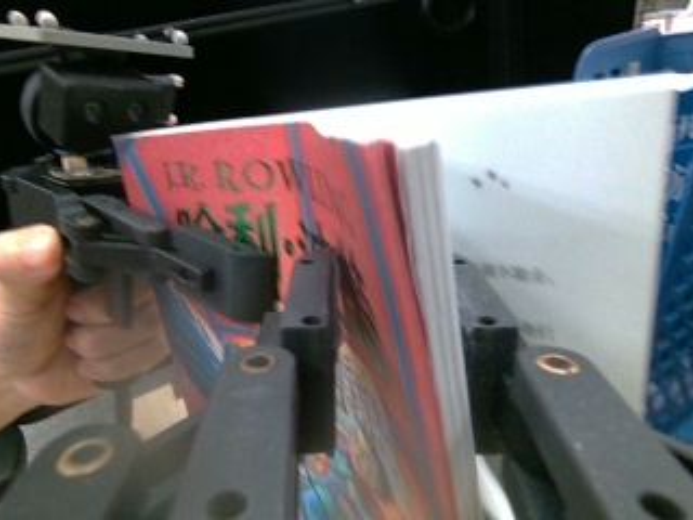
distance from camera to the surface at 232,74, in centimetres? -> 130.4 cm
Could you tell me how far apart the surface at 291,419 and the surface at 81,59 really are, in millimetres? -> 200 mm
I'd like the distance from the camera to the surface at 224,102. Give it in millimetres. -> 1319 mm
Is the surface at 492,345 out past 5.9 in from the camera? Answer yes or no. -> no
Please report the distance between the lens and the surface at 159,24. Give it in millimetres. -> 1177 mm
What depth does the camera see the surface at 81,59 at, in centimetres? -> 19.4 cm
